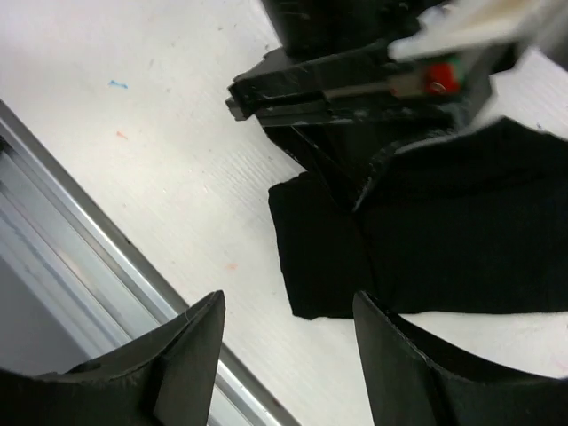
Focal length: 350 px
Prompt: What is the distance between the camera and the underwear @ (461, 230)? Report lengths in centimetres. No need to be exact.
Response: It's about 20cm away.

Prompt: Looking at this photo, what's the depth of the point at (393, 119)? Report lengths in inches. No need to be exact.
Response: 4in.

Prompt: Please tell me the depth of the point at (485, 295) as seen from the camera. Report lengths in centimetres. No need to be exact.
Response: It's 20cm away.

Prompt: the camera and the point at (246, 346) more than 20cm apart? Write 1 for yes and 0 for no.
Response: 1

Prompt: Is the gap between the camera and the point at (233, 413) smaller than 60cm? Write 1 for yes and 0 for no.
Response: 1

